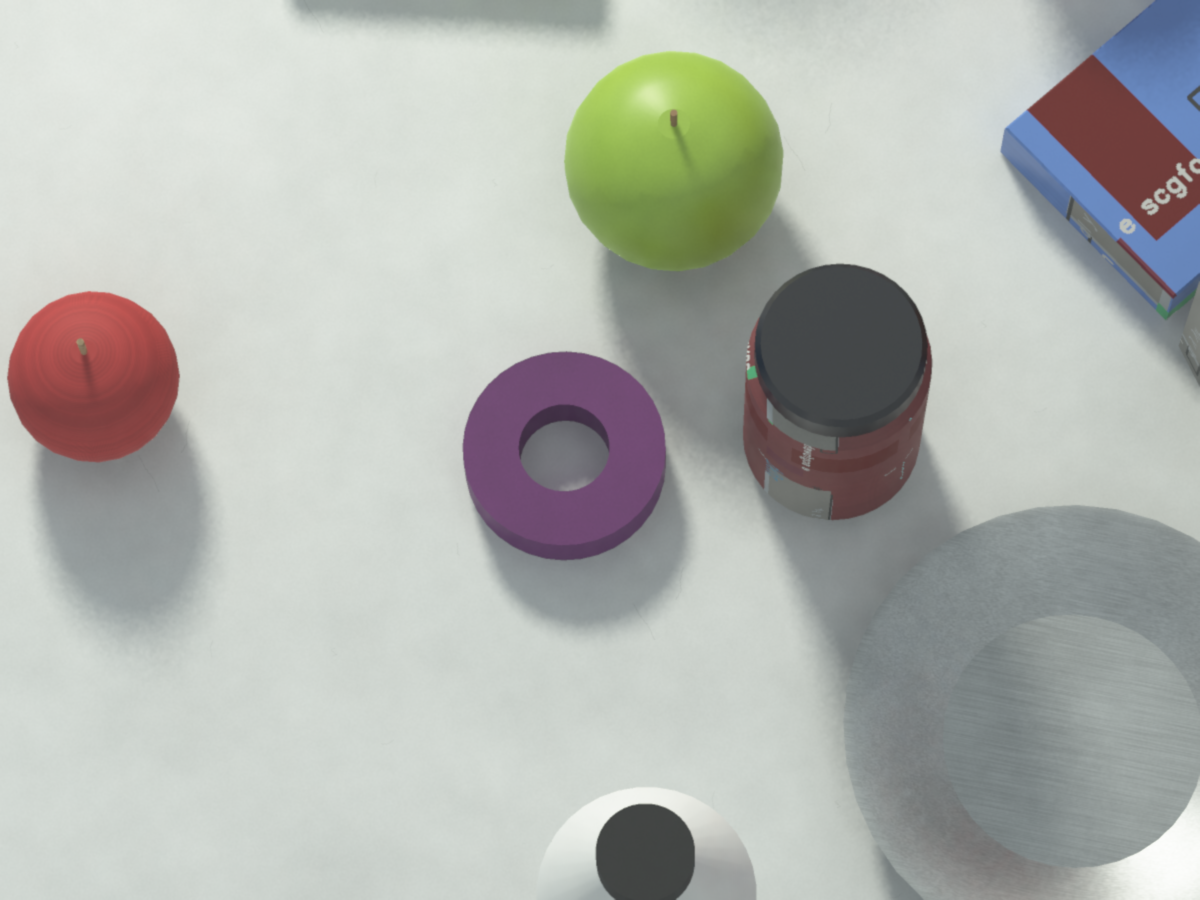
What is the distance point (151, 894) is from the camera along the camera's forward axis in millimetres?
1566

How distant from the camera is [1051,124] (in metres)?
1.62

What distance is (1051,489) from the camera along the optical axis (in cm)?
160.5

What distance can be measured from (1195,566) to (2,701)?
41.9 centimetres

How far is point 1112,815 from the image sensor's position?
156.5 centimetres

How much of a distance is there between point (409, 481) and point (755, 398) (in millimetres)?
149

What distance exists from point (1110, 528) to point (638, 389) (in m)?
0.17

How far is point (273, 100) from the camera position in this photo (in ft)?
5.43

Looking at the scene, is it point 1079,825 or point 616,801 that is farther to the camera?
point 1079,825

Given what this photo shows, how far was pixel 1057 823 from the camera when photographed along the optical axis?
1564 mm

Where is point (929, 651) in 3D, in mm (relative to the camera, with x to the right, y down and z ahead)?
(114, 70, 1577)

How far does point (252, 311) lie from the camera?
1630 mm

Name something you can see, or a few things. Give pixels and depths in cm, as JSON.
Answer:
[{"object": "jar", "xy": [836, 391], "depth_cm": 150.5}]

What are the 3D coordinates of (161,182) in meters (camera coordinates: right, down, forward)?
(-0.159, -0.097, 1.646)

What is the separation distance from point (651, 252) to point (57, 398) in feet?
0.70

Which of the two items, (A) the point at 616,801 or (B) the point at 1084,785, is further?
(B) the point at 1084,785

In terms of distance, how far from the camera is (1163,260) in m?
1.60
